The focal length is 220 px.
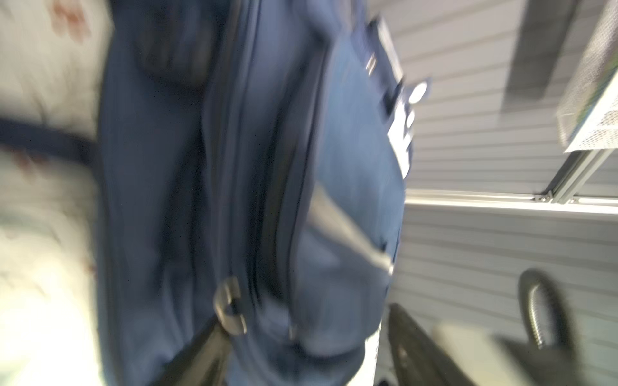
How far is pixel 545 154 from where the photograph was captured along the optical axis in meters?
0.54

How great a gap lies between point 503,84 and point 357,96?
49.8cm

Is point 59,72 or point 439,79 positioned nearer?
point 59,72

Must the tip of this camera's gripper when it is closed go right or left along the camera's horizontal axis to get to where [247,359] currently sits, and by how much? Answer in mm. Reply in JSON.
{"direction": "left", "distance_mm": 24}

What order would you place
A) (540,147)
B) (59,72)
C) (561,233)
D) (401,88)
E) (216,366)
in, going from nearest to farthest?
1. (216,366)
2. (59,72)
3. (401,88)
4. (540,147)
5. (561,233)

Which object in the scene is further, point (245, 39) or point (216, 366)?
point (245, 39)

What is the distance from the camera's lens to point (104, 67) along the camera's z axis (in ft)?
0.43

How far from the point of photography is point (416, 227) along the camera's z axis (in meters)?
0.83

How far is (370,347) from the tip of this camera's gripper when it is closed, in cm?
58.7

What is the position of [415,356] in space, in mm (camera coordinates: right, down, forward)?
(32, 45, 64)

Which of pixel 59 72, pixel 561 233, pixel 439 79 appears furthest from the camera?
pixel 561 233

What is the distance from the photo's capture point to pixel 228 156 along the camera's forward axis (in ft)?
0.32

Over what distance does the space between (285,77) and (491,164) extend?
0.75m

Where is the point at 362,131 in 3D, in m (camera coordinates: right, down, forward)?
(0.034, -0.036, 0.138)

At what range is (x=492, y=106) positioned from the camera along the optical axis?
1.572 feet

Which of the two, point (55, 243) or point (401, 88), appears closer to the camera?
point (55, 243)

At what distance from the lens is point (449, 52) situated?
41.7cm

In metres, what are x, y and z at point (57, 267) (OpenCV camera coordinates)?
(-0.142, 0.039, 0.122)

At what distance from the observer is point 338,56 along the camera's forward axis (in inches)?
4.19

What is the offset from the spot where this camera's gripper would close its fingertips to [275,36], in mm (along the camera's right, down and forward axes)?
(-15, -118, 5)

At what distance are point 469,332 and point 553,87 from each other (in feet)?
1.87

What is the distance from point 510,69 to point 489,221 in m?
0.49

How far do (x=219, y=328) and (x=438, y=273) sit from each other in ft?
2.71

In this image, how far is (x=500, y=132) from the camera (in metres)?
0.53

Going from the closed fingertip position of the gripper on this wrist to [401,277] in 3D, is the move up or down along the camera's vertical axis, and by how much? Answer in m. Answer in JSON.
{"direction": "down", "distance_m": 0.232}

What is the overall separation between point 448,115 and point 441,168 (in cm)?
21.6

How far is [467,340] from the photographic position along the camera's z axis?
8.4 cm
